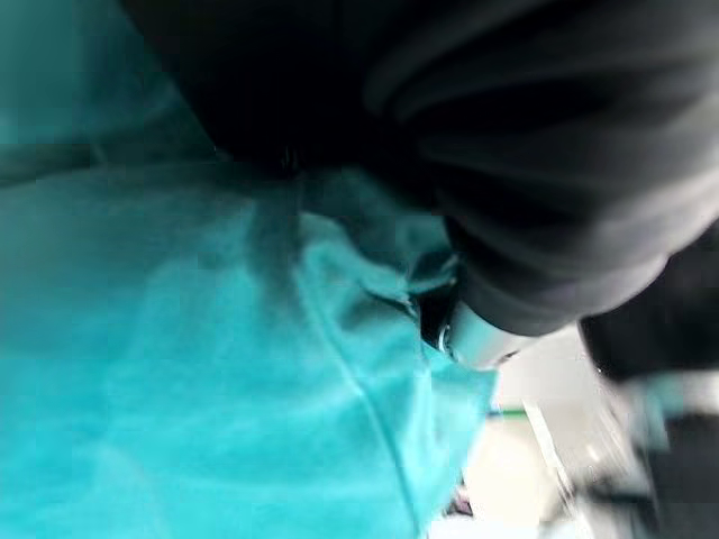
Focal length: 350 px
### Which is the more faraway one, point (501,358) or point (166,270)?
point (501,358)

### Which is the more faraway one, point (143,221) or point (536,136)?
point (143,221)

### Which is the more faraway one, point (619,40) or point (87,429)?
point (87,429)

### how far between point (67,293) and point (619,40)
99 millimeters

